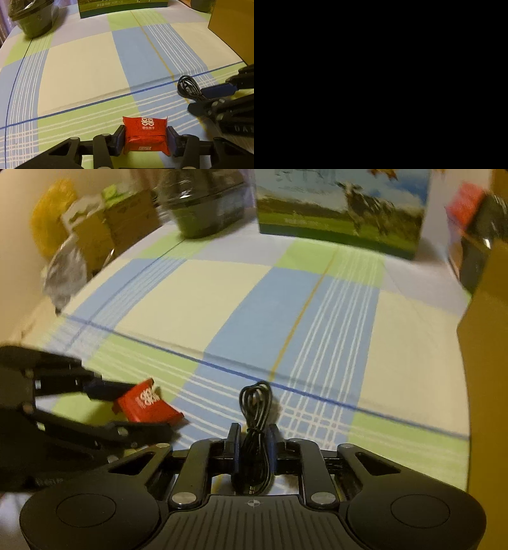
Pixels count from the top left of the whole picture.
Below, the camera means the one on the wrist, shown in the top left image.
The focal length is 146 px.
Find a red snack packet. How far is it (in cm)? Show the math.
Position in the image: (144, 133)
Endpoints: (146, 151), (146, 117)
Span in the image = 151 - 117 = 34 px
Actual span ≈ 3.5 cm
Distance = focal length · actual span / span in the image = 146 · 3.5 / 34 = 15.0 cm
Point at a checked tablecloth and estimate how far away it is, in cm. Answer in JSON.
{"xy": [81, 71], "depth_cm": 22.3}
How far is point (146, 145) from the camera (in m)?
0.14
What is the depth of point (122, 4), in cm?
35.5
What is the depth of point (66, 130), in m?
0.16
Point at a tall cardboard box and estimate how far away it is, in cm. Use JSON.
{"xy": [247, 28], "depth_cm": 23.4}
